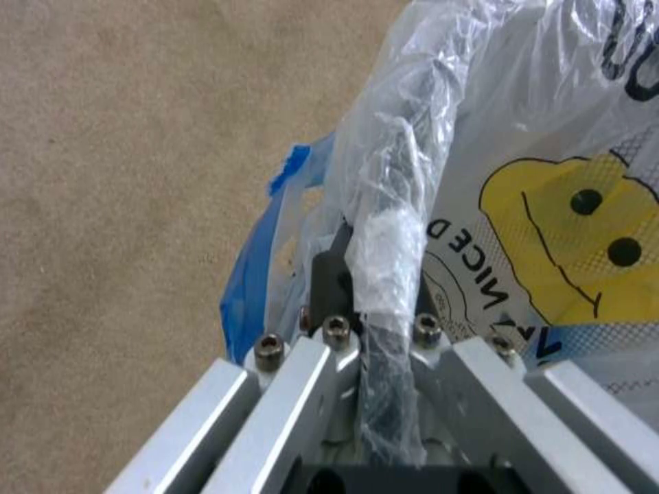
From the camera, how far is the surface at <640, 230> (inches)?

Roughly 6.9in

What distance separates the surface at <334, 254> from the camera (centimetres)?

Roughly 12.3cm

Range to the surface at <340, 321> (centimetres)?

Roughly 10.2cm

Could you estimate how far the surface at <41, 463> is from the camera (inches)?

Roughly 12.1in

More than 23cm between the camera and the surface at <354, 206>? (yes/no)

No

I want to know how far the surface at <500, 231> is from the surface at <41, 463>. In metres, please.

Roughly 0.425m

